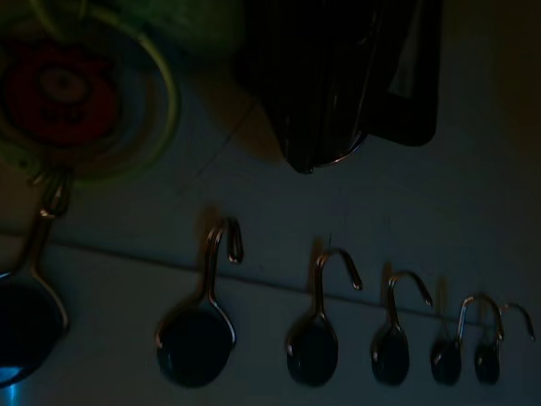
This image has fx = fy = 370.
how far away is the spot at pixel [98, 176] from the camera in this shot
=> That's 9.1 cm.
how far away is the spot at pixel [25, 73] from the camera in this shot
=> That's 8.3 cm.
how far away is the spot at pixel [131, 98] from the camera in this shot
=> That's 9.7 cm.
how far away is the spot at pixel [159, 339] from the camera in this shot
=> That's 9.8 cm.
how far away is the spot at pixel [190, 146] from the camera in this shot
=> That's 10.8 cm.
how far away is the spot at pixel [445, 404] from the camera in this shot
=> That's 16.5 cm.
